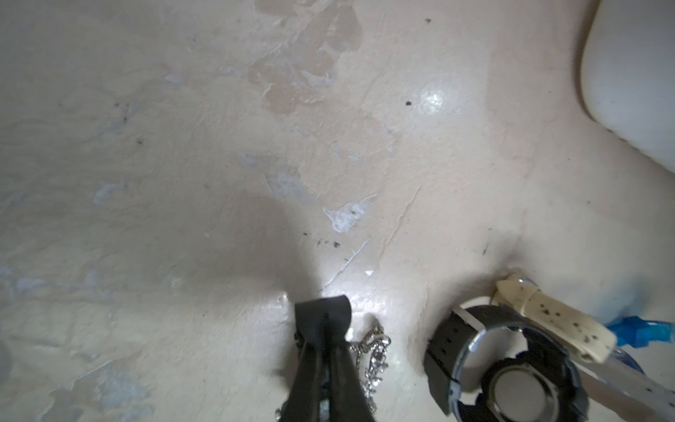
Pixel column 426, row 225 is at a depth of 138 mm.
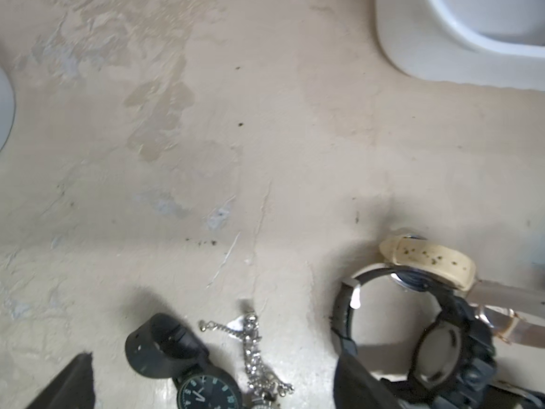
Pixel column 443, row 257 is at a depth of 189 mm.
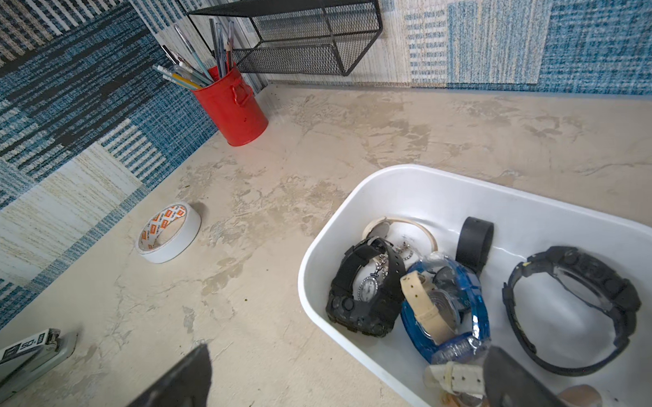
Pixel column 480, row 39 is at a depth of 397 mm.
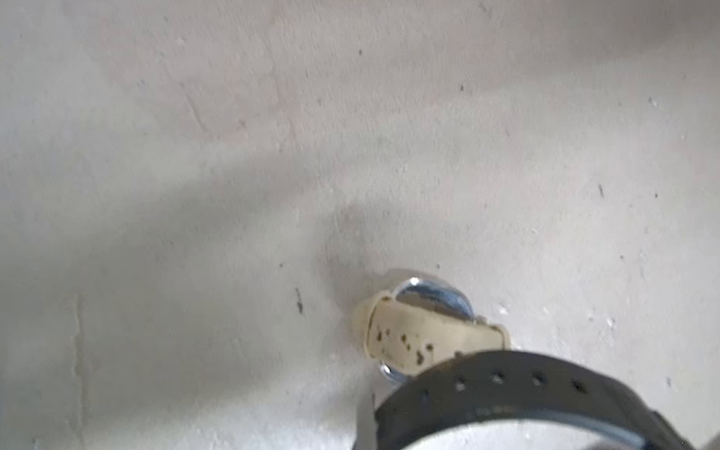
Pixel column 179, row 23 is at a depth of 147 mm.
